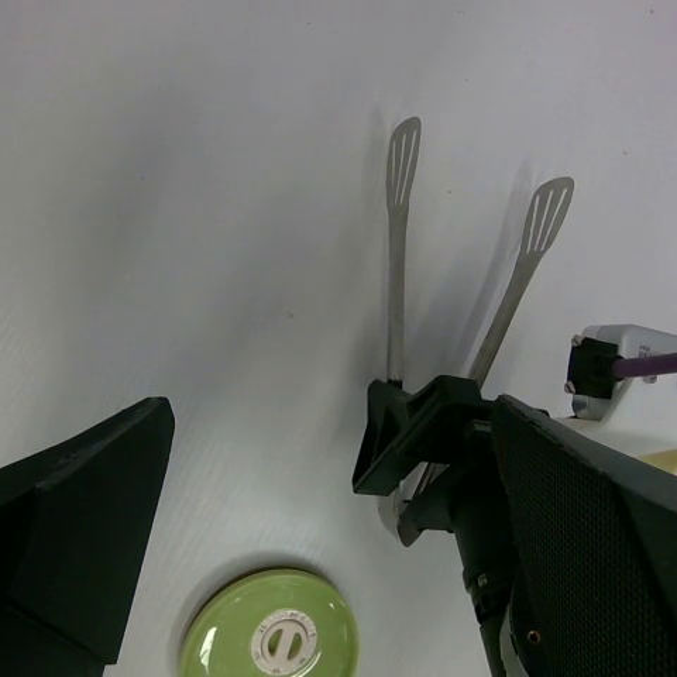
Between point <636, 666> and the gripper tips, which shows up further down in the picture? Point <636, 666> is further down in the picture.
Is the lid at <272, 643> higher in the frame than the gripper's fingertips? No.
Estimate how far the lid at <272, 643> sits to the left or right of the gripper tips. Approximately 3.3 centimetres left.
